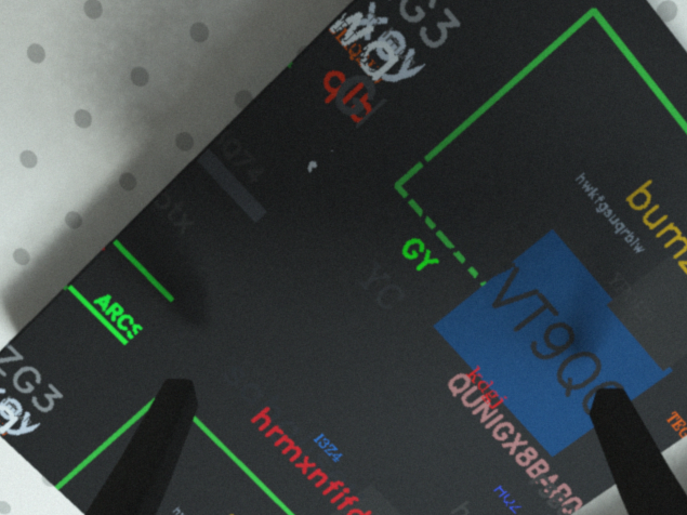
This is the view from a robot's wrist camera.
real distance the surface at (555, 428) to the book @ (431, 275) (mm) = 50
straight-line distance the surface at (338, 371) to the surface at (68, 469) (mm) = 79
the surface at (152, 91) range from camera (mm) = 164
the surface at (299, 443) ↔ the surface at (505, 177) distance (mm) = 84
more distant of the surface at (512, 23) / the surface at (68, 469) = surface at (68, 469)
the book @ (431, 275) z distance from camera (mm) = 136
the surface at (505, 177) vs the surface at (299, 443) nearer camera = surface at (505, 177)
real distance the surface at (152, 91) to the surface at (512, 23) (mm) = 98
